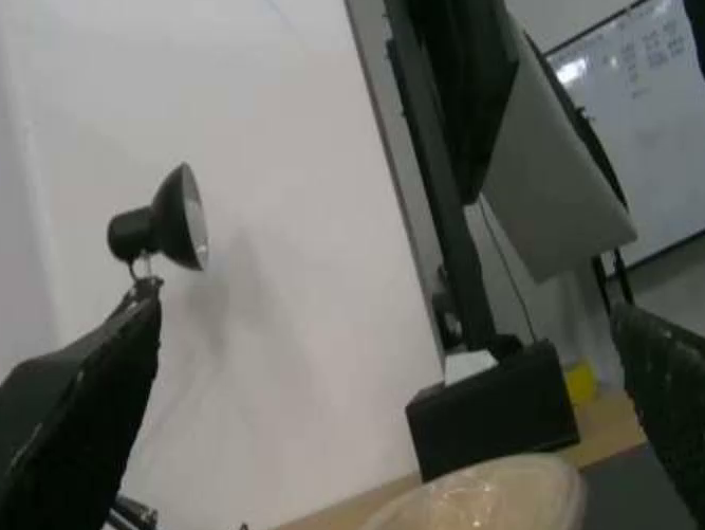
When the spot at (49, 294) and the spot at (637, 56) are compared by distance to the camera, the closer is the spot at (49, 294).
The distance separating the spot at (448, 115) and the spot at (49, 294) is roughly 86 centimetres.
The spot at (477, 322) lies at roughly 97 centimetres from the camera.
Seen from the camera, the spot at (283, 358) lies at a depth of 91 centimetres.
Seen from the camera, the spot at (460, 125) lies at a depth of 101 centimetres.
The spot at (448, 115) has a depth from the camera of 105 centimetres.
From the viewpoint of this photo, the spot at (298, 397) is 90 centimetres away.
